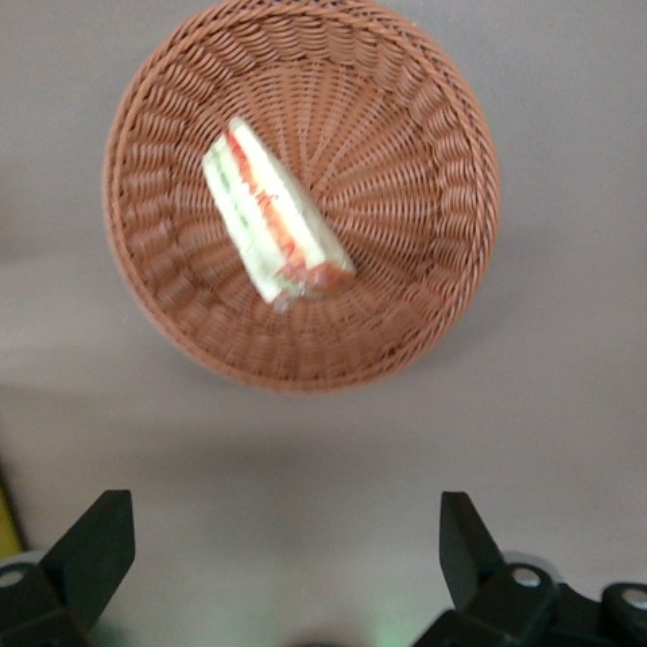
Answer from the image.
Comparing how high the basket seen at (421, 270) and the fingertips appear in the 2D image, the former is higher.
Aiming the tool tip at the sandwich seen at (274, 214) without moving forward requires 23 mm to the left and 97 mm up.
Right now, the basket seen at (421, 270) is 301 mm from the gripper tips.
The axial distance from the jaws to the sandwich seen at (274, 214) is 197 mm.
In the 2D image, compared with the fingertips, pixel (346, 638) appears lower.
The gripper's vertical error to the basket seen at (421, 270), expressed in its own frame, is 56 mm up.
